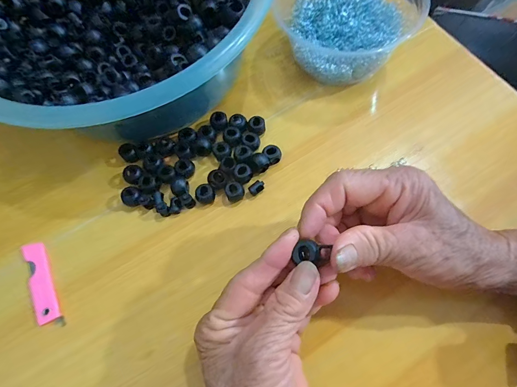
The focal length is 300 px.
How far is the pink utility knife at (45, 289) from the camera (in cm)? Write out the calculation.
Edge pixels: (30, 243), (50, 323)
Real size across the line of sight ≈ 6.7 cm
Size in the image = sqrt((50 - 30)^2 + (323 - 243)^2) = 82 px
Distance from the camera = focal length * real size / size in the image = 300 * 6.7 / 82 = 24.5 cm
